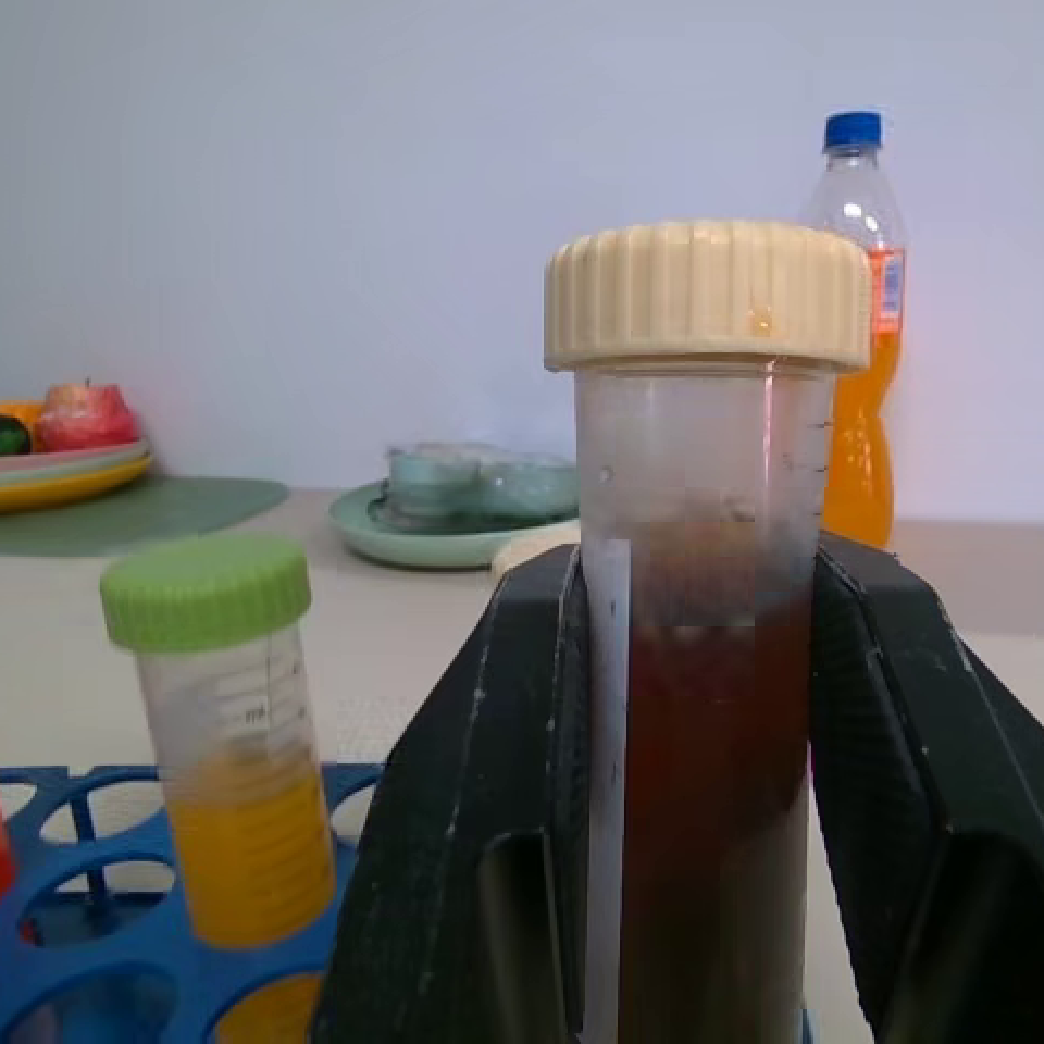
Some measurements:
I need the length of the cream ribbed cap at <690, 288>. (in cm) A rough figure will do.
Roughly 3 centimeters

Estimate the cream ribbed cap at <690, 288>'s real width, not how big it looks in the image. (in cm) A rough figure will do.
Roughly 1 centimeter

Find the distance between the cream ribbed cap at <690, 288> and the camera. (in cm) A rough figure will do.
Roughly 7 centimeters

